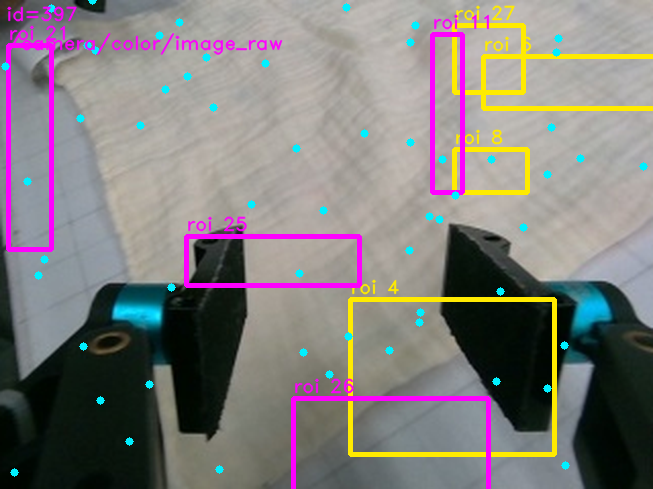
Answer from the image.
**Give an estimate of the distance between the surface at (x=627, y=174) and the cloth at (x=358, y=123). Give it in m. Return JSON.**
{"value_m": 0.107}

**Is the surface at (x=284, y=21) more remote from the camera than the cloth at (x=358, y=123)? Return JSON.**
{"value": true}

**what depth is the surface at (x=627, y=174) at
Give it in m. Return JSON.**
{"value_m": 0.171}

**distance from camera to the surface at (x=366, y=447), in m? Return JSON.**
{"value_m": 0.119}

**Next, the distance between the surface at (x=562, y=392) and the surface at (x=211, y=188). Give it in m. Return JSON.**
{"value_m": 0.142}

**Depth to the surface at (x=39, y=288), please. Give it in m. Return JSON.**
{"value_m": 0.160}

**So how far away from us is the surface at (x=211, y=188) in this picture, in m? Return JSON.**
{"value_m": 0.184}

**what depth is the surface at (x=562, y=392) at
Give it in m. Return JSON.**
{"value_m": 0.117}

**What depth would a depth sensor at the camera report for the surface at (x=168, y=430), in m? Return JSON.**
{"value_m": 0.119}

